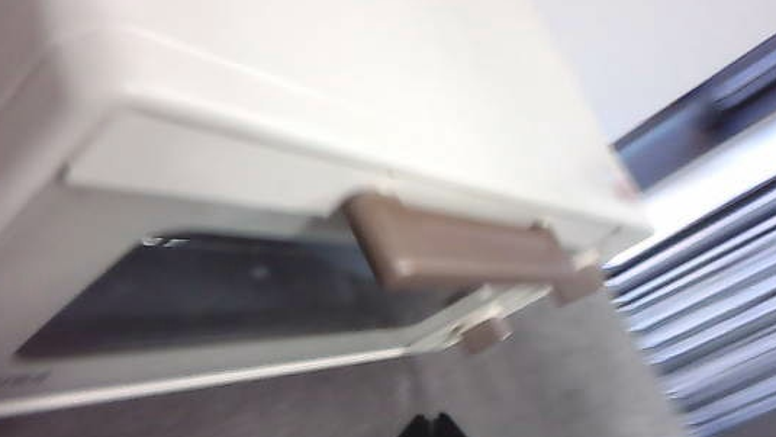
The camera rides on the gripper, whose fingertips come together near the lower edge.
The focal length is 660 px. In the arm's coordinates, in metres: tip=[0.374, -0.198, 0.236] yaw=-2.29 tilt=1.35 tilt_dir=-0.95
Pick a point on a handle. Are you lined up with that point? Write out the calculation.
Handle: pixel (451, 248)
Where the gripper would land if lowered straight down: below the image
Gap right in the image: about 0.019 m
Gap up in the image: about 0.086 m
Image right, in the arm's axes = (cos(yaw), sin(yaw)) = (cos(-2.29), sin(-2.29)) = (-0.659, -0.752)
Image up, in the arm's axes = (-sin(yaw), cos(yaw)) = (0.752, -0.659)
Move = gap right * image right + gap up * image up = 0.019 * (-0.659, -0.752) + 0.086 * (0.752, -0.659) = (0.052, -0.071) m
New position = tip + move = (0.374, -0.198) + (0.052, -0.071) = (0.426, -0.269) m
Length of the move = sqrt(0.052^2 + (-0.071)^2) = 0.088 m
Lined up (within 0.02 m)? 0.088 >= 0.02, so no
